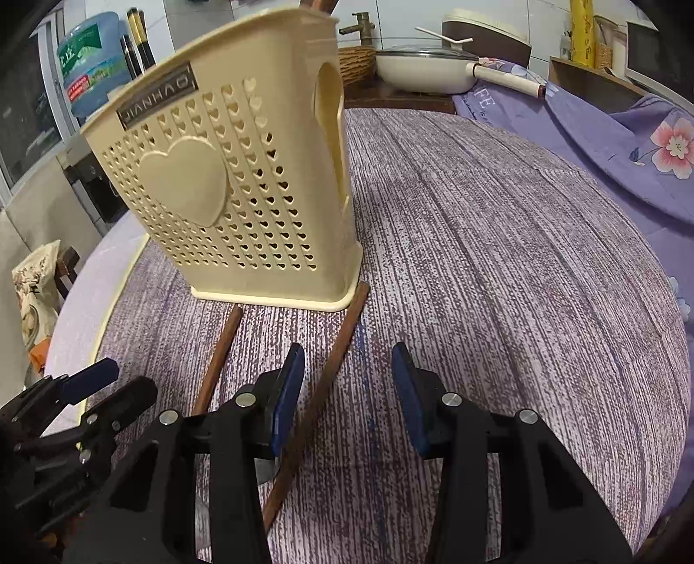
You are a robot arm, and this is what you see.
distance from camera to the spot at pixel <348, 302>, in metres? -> Maybe 0.164 m.
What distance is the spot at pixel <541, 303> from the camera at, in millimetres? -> Roughly 142 mm.
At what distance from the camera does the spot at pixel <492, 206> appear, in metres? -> It's 0.211 m away.
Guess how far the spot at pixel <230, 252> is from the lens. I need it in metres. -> Its depth is about 0.140 m.
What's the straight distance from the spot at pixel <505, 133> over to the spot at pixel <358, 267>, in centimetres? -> Roughly 37.6 cm.
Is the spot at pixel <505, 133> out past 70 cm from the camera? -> no
